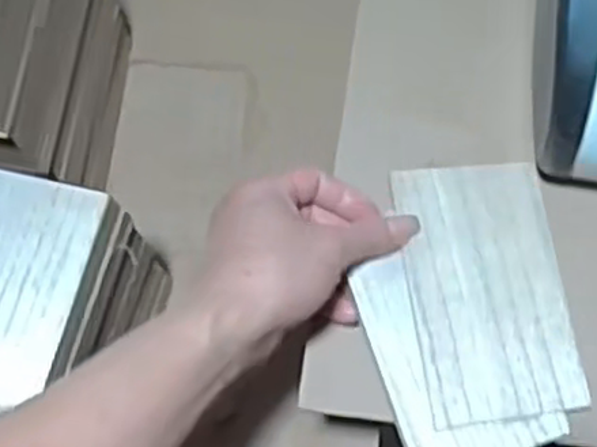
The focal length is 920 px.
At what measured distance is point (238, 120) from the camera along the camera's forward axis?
77.4cm

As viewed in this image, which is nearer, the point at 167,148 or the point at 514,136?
the point at 514,136

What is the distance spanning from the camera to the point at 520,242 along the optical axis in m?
0.561

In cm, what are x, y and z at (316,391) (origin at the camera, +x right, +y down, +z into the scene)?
(1.4, 12.4, 67.8)

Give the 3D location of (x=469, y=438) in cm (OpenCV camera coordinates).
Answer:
(9.9, 12.4, 52.0)

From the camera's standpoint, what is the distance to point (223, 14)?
2.622 ft

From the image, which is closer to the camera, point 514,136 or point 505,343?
point 505,343

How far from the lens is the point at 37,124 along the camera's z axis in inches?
24.29

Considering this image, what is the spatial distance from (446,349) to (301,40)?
0.341m

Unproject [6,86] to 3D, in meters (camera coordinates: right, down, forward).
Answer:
(-0.172, -0.082, 0.567)

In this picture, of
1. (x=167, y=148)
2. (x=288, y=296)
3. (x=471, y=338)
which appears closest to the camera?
(x=288, y=296)

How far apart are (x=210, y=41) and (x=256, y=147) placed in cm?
10.6

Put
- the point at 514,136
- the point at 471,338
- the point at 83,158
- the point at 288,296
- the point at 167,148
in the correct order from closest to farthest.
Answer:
the point at 288,296 → the point at 471,338 → the point at 514,136 → the point at 83,158 → the point at 167,148

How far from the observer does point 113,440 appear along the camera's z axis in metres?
0.421

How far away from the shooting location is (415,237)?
1.818 feet

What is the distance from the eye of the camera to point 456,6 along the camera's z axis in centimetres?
63.2

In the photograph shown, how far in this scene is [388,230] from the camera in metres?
0.544

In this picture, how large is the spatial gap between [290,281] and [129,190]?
318 mm

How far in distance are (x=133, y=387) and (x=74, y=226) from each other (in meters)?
0.160

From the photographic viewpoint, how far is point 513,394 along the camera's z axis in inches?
20.77

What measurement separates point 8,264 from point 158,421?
0.583ft

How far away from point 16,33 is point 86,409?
264 mm

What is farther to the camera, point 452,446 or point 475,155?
point 475,155
